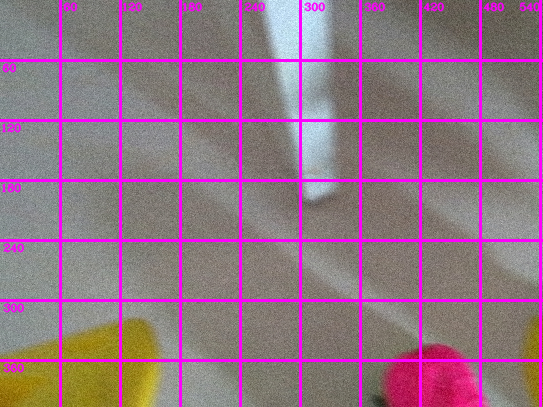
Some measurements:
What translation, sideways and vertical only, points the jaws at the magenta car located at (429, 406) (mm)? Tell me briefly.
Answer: Approximately 24 mm right and 41 mm down.
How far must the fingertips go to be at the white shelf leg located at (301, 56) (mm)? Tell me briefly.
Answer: roughly 57 mm
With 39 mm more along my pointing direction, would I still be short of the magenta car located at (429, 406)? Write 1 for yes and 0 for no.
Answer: 0
